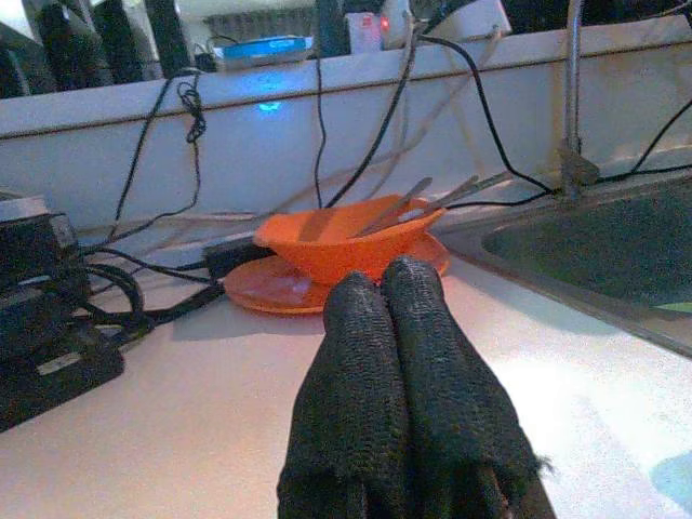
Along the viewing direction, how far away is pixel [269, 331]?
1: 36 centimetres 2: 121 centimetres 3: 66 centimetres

1

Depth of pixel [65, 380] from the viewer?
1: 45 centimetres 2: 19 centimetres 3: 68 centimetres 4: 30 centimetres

4

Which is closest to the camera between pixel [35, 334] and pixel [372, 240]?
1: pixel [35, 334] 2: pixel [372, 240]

1

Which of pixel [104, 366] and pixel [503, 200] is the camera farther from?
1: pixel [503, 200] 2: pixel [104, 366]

1

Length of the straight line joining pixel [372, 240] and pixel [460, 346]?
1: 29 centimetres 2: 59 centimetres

1

